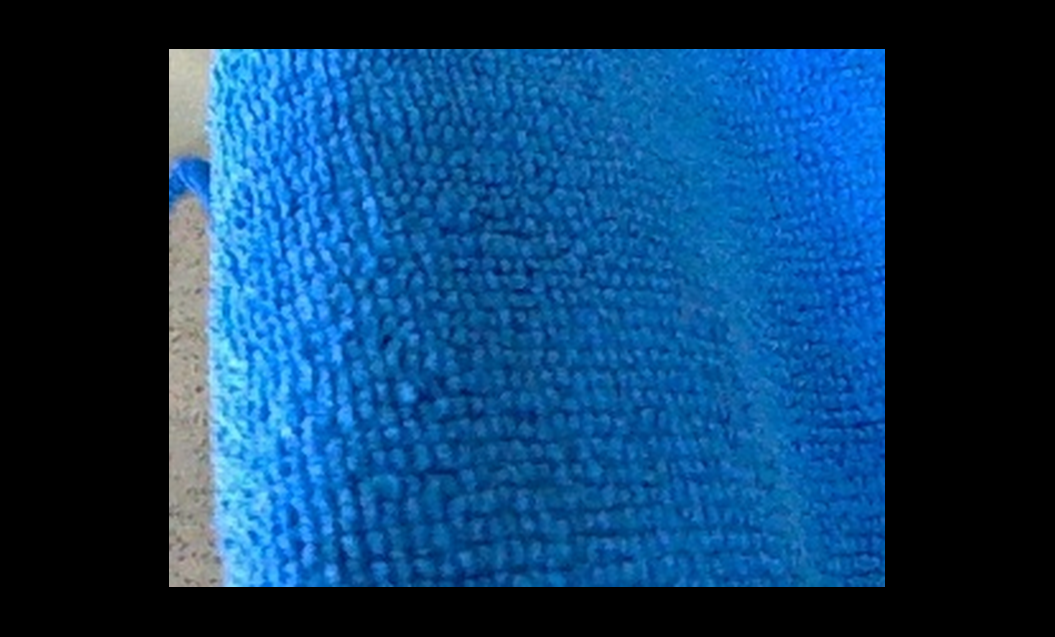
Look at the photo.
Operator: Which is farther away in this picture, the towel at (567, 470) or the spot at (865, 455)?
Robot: spot at (865, 455)
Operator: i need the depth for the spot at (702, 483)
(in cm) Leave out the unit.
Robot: 7.8
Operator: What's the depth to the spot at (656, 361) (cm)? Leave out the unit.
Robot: 8.4
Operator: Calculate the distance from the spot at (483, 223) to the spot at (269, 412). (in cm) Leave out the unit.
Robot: 2.4
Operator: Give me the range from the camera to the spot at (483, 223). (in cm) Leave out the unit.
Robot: 8.4
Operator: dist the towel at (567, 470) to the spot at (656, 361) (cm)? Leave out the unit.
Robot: 1.5
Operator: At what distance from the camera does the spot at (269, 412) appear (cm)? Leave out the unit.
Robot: 7.3
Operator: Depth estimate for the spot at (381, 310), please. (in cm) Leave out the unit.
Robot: 7.6
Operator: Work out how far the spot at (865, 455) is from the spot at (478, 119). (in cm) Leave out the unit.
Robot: 5.3
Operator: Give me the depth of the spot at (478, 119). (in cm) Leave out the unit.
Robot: 9.1
